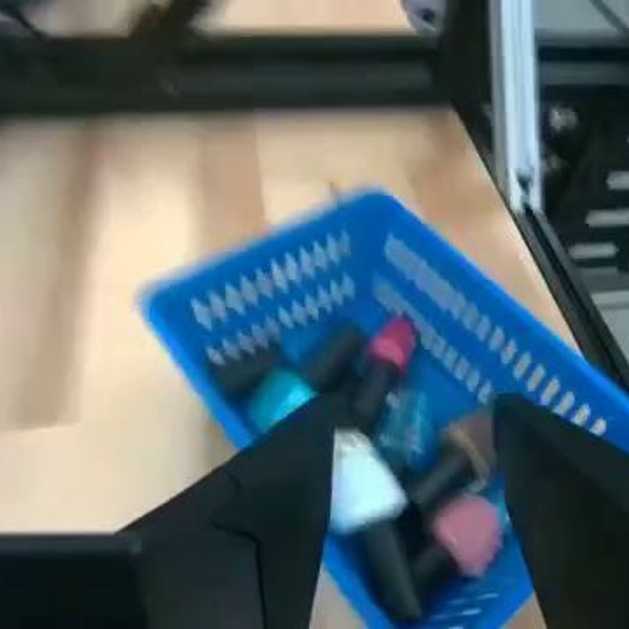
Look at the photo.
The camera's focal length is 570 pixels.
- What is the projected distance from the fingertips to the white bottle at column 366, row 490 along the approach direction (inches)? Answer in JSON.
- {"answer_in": 2.6}
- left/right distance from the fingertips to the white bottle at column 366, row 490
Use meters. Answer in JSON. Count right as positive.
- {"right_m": -0.011}
